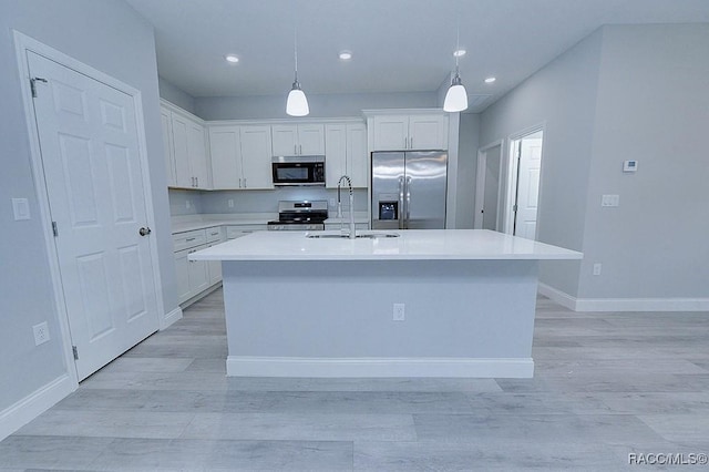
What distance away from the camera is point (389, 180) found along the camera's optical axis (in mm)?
3912

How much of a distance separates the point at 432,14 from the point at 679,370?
10.7ft

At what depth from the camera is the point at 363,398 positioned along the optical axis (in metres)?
1.75

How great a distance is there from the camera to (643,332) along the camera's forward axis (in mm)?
2529

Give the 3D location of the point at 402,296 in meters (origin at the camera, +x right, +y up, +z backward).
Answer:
(0.31, -0.39, -1.88)

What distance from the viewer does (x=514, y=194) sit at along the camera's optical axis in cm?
450

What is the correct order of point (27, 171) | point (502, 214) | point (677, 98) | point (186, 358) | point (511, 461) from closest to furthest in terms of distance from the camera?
point (511, 461) < point (27, 171) < point (186, 358) < point (677, 98) < point (502, 214)

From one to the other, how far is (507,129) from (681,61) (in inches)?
73.6

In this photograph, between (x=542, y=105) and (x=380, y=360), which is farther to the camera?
(x=542, y=105)

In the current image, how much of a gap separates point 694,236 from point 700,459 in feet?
8.48

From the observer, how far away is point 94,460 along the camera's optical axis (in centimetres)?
134

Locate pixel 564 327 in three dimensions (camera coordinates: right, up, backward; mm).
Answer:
(1930, -840, -2652)

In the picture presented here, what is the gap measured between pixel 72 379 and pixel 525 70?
5.28 m

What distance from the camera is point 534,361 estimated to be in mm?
2107

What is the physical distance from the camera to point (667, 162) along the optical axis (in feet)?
9.15

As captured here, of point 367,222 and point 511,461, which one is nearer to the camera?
point 511,461

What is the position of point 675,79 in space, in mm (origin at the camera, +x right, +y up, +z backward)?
(3002, 1467, -2701)

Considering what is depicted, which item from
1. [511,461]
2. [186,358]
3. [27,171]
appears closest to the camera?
[511,461]

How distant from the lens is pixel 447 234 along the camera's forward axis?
233 centimetres

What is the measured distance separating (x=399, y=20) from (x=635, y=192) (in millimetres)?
2807

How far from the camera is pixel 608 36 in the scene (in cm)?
268

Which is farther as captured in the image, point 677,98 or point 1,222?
point 677,98

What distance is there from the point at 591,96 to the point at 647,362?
2399 mm
